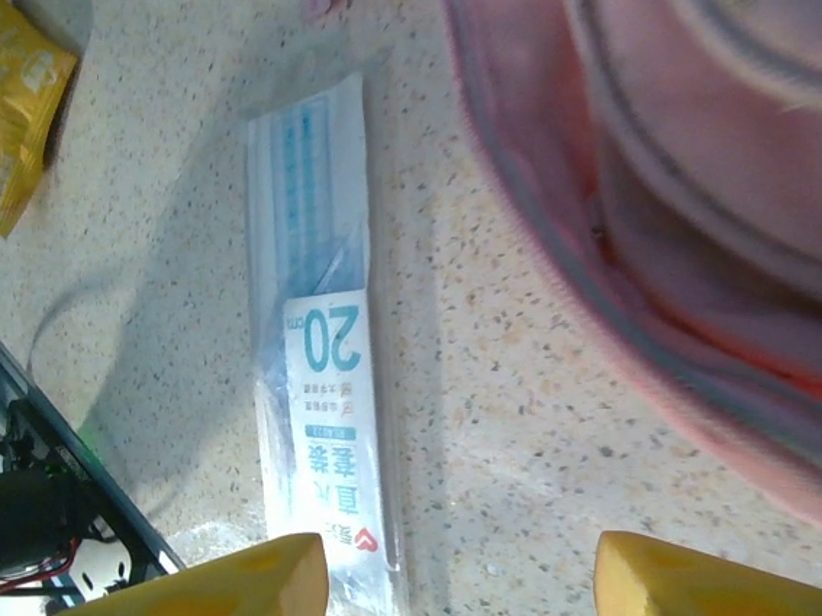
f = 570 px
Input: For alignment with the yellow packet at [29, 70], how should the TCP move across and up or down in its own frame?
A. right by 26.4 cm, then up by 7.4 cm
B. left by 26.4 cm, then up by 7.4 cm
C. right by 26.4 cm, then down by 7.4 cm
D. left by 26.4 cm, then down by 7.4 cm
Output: B. left by 26.4 cm, then up by 7.4 cm
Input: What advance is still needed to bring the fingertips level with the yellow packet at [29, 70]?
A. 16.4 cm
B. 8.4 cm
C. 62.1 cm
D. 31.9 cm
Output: D. 31.9 cm
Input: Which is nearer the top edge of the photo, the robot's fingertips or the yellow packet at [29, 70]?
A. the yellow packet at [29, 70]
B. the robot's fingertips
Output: A. the yellow packet at [29, 70]
